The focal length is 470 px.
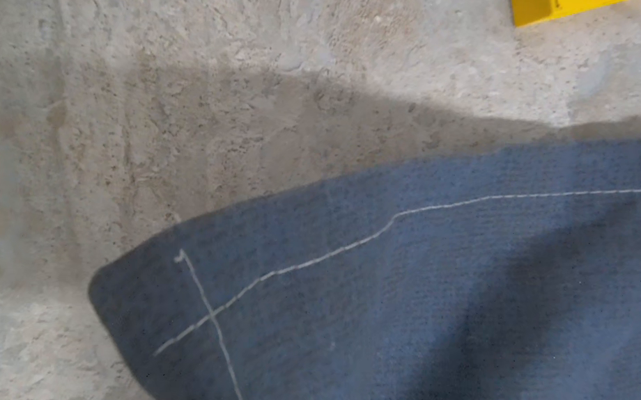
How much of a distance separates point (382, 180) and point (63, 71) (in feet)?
0.308

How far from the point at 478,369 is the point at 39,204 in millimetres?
135

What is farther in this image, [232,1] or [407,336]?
[407,336]

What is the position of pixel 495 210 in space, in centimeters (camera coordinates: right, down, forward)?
(5.4, 0.3, 15.7)

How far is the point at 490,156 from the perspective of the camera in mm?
154

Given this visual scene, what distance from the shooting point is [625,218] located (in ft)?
0.559

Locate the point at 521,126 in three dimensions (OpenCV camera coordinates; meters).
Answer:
(0.063, -0.023, 0.161)

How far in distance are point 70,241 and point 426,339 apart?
0.108m

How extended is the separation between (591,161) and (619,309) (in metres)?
0.044

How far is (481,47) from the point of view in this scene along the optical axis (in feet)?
0.503

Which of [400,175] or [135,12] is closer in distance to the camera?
[135,12]

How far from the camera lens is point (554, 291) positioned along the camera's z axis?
0.158 m

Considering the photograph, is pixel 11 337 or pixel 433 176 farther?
pixel 433 176

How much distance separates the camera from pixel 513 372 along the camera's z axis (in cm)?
15.0

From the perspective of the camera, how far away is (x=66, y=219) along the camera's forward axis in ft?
0.395

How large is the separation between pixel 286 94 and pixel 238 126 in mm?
17

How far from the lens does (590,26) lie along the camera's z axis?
0.540 feet

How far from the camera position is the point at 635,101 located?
0.173 meters

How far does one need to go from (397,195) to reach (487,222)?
0.034m

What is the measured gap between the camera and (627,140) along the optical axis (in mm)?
171

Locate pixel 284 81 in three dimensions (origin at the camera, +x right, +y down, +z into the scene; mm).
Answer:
(-11, -33, 135)
